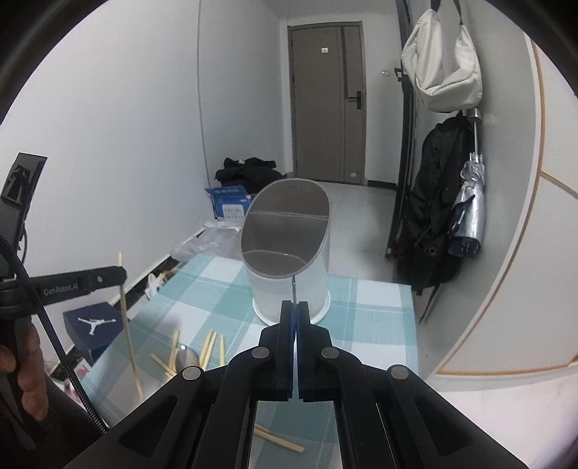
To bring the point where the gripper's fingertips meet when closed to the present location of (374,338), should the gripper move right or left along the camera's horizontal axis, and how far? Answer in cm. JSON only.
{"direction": "right", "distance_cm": 10.4}

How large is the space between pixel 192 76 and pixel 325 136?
5.389 feet

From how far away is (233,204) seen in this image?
1.36m

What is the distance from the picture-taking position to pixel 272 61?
1.66m

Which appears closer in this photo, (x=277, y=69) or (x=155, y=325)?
(x=155, y=325)

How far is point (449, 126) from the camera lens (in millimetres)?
358

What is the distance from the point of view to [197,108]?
3.405 feet

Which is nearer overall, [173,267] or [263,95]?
[173,267]

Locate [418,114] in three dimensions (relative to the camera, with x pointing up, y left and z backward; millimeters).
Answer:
(705, -632, -866)

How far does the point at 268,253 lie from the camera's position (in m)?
0.26

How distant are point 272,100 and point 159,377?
2.38 metres

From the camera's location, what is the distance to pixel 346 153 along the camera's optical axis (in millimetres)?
2254

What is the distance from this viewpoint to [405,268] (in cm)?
52.1

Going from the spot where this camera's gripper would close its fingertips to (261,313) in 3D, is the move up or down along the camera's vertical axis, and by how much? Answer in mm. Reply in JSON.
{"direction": "down", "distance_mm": 52}

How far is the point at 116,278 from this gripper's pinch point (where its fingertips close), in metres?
0.17

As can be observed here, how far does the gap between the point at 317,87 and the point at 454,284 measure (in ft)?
7.79

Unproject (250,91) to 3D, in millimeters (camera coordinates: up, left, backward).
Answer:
(1329, 382, -1495)

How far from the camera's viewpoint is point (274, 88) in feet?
6.07

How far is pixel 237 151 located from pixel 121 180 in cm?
99.8

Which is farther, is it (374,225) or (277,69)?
(277,69)

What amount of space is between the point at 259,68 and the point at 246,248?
2107 millimetres

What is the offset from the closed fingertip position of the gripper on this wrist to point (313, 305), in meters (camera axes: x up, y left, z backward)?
(-0.034, -0.021, -0.148)

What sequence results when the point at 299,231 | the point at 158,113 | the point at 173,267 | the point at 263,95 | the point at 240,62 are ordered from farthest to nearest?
1. the point at 263,95
2. the point at 240,62
3. the point at 173,267
4. the point at 158,113
5. the point at 299,231

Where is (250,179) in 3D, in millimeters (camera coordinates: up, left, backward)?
(418, 268, -1249)

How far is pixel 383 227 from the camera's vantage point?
146.0cm

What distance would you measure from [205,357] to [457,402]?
0.75 metres

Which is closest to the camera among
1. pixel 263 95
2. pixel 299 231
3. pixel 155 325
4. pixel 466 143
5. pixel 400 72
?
pixel 299 231
